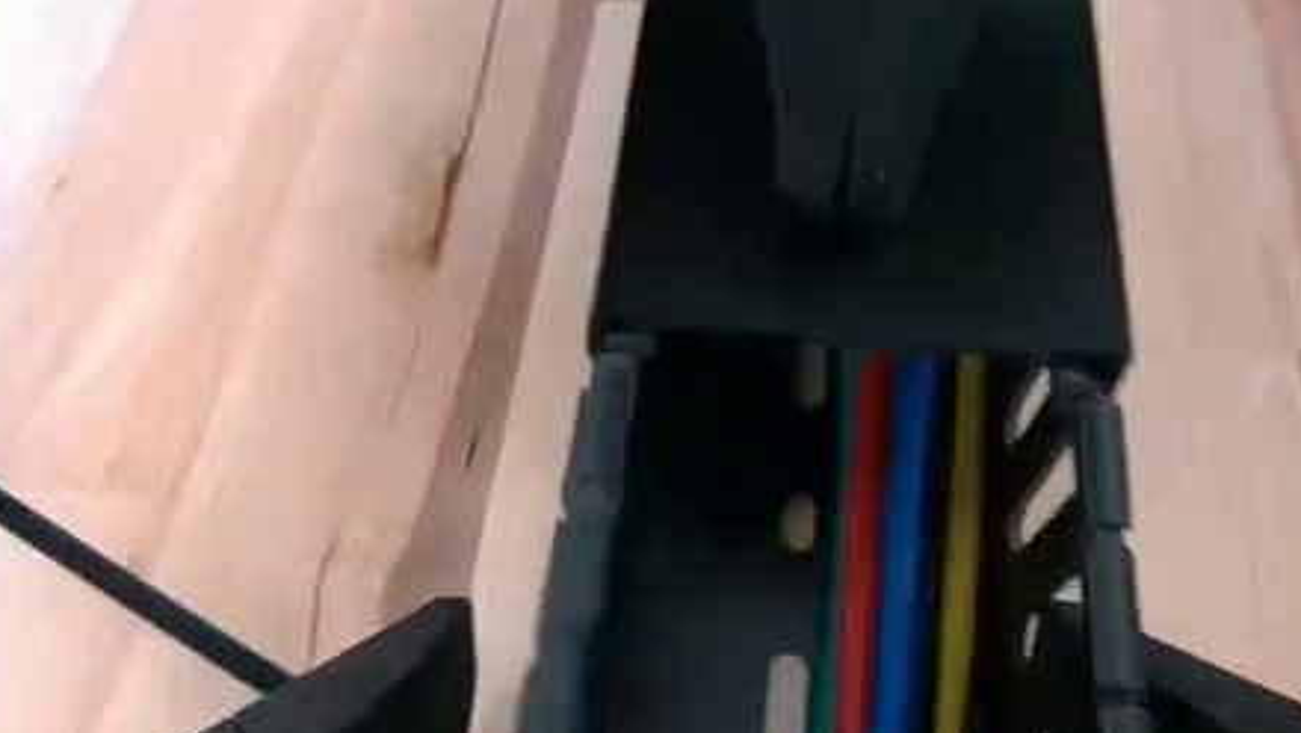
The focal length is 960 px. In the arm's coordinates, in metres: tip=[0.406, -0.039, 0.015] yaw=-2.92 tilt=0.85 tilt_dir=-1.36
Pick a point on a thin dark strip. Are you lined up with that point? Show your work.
Thin dark strip: at (143, 598)
Spot straight below the gripper: (761, 678)
Offset right in the image ≈ -0.088 m
Offset up in the image ≈ 0.018 m
Image right, in the arm's axes = (cos(yaw), sin(yaw)) = (cos(-2.92), sin(-2.92)) = (-0.976, -0.220)
Image up, in the arm's axes = (-sin(yaw), cos(yaw)) = (0.220, -0.976)
Move = offset right × image right + offset up × image up = -0.088 × (-0.976, -0.220) + 0.018 × (0.220, -0.976) = (0.090, 0.002) m
New position = tip + move = (0.406, -0.039) + (0.090, 0.002) = (0.496, -0.037) m
Distance to move = √(0.090² + 0.002²) = 0.090 m
Lined up (within 0.02 m)? 0.090 ≥ 0.02, so no
